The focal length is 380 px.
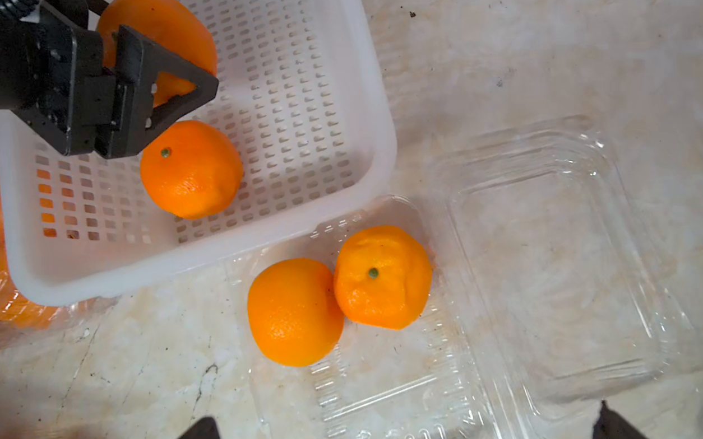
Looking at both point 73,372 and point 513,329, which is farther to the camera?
point 73,372

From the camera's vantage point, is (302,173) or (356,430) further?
(302,173)

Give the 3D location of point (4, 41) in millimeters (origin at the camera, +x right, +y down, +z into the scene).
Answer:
(-164, -79, 204)

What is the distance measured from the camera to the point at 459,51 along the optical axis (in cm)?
35.6

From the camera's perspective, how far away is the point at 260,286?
28.6cm

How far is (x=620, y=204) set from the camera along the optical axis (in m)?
0.296

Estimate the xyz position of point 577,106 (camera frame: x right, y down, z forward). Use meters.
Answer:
(0.205, -0.096, 0.321)

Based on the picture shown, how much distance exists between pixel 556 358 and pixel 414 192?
17.5 cm

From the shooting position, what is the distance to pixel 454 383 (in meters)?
0.298

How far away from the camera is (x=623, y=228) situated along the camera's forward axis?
291 mm

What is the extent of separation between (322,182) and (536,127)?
0.660ft

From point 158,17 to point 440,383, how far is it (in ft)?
1.047

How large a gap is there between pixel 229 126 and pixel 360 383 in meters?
0.261

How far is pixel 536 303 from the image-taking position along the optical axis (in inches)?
11.62

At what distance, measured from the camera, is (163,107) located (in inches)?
10.60

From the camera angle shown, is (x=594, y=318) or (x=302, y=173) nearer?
(x=594, y=318)

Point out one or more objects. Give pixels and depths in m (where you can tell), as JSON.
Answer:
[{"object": "white perforated basket", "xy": [182, 248]}, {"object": "open clear clamshell container", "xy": [398, 422]}, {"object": "worktop", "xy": [527, 14], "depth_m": 0.350}]

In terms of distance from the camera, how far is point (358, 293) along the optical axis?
10.89 inches
